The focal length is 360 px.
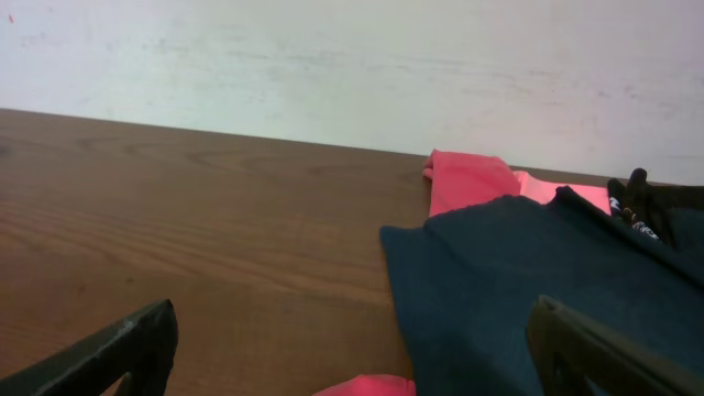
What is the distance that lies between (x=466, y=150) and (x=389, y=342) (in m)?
0.391

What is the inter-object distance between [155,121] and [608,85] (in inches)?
29.37

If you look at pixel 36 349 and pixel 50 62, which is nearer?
pixel 36 349

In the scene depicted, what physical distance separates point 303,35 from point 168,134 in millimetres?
296

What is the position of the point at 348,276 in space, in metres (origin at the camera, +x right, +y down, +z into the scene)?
(-0.001, 0.078, 0.349)

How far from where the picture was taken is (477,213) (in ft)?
1.332

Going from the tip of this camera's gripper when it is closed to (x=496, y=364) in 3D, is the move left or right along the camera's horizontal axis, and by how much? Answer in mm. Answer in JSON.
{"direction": "right", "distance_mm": 106}

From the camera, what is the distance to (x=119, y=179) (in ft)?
1.592

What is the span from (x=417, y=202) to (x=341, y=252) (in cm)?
14.5

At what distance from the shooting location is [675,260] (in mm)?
354

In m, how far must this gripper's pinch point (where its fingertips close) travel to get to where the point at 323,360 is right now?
0.197

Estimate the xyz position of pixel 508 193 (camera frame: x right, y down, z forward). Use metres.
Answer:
(0.193, -0.004, 0.430)

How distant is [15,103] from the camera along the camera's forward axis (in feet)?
2.280

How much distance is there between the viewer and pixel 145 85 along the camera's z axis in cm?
62.8

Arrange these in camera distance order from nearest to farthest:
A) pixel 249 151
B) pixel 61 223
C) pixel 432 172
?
pixel 61 223
pixel 432 172
pixel 249 151

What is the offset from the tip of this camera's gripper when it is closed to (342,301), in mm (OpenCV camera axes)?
(-5, 60, 226)

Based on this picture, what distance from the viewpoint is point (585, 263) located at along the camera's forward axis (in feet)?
1.131

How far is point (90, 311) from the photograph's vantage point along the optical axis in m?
0.295

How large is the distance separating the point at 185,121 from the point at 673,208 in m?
0.757

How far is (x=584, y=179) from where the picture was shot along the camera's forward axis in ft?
1.812

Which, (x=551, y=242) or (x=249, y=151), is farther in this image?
(x=249, y=151)

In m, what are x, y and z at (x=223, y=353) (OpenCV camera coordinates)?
(-0.095, 0.120, 0.270)

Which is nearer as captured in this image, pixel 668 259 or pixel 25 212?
pixel 668 259

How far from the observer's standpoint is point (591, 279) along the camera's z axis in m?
0.324

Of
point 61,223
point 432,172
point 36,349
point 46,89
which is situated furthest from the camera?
point 46,89

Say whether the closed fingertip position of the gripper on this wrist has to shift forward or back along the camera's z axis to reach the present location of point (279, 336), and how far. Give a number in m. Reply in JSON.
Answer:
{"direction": "forward", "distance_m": 0.191}

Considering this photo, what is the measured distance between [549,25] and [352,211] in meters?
0.369
